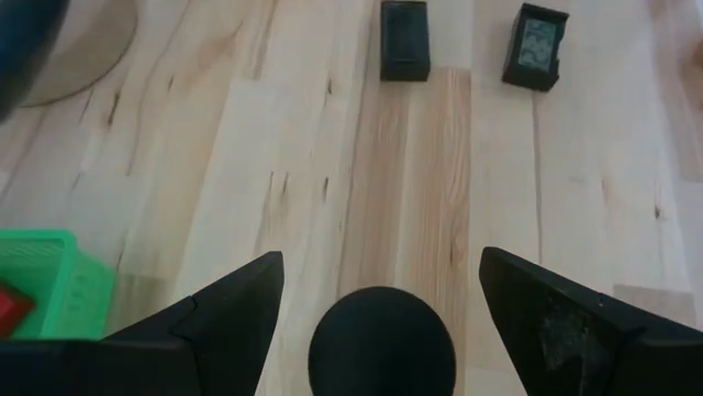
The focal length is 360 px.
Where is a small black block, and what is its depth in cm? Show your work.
Position in the image: (406, 33)
Opposite edges: (381, 41), (428, 41)
Apparent size = 428 - 381 = 47 px
True size ≈ 3.4 cm
Distance from the camera = focal length · true size / apparent size = 360 · 3.4 / 47 = 26.0 cm
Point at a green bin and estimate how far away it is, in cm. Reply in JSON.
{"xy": [67, 281], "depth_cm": 16.5}
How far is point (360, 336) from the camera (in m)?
0.11
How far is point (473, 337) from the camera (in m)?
0.20
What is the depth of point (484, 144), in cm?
24.4
